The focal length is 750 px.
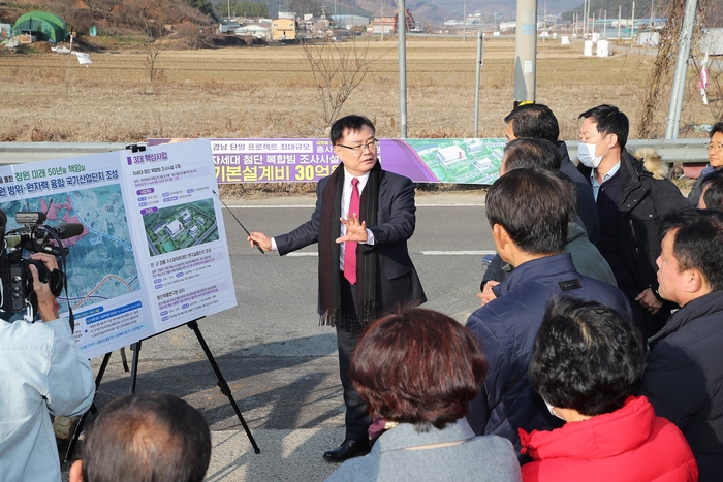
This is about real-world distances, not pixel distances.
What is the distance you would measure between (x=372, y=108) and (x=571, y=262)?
73.1 feet

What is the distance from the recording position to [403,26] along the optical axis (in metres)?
13.0

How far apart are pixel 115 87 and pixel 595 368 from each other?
32870 mm

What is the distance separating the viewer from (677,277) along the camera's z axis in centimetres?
284

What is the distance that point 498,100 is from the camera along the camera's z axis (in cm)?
2742

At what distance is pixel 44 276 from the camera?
254cm

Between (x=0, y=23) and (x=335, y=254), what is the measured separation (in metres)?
78.8

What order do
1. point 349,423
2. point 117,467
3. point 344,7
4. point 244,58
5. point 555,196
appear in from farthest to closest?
point 244,58, point 344,7, point 349,423, point 555,196, point 117,467

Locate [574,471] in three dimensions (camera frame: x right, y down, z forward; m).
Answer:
(0.57, 0.61, 2.00)

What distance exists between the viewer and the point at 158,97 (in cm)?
2892

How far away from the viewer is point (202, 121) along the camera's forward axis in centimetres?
2116

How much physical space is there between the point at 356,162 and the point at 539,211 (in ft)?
5.63

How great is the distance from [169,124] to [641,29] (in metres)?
12.0

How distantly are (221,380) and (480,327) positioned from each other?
2120mm

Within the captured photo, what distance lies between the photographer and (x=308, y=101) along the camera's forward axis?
2739 centimetres

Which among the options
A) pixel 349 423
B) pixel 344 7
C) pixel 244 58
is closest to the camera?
pixel 349 423

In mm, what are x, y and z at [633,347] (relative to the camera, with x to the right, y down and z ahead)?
(764, 299, 2115)

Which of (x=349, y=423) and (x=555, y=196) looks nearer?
(x=555, y=196)

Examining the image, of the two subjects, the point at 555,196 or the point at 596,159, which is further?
the point at 596,159

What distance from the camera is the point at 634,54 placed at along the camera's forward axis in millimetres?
56844

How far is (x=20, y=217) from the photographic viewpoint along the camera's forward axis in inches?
118

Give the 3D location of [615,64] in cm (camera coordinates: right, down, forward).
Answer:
(1668, -1162, 4956)

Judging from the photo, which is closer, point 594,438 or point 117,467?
point 117,467
